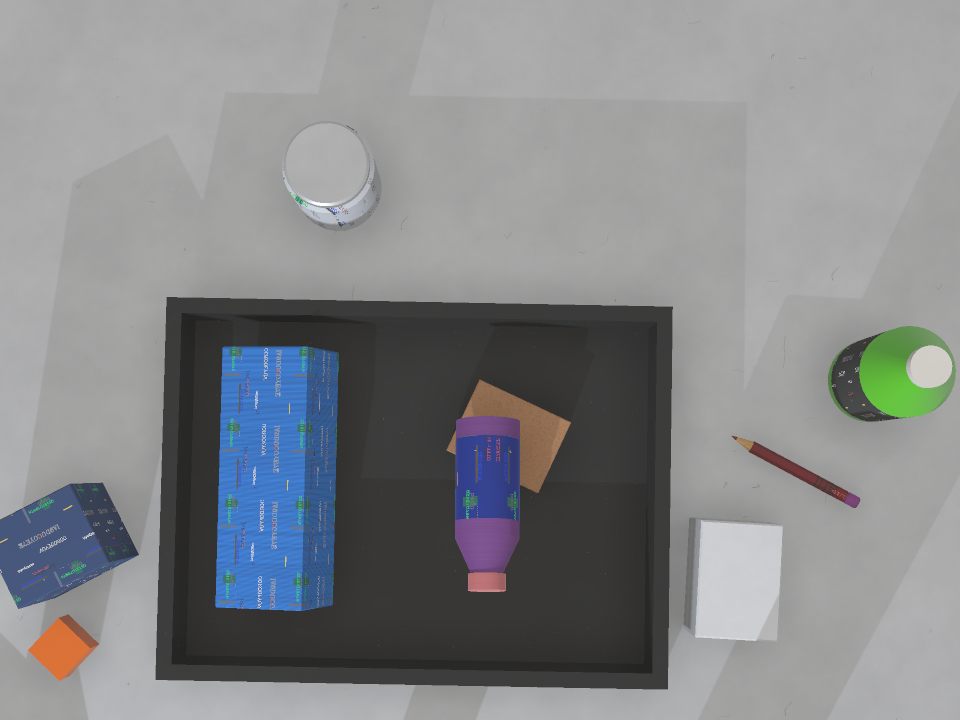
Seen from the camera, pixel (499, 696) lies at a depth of 1.51 metres.
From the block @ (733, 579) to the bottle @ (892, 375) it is 0.21 metres.
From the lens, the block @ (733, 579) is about 1.43 metres away.
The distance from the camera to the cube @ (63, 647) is 1.48 metres.
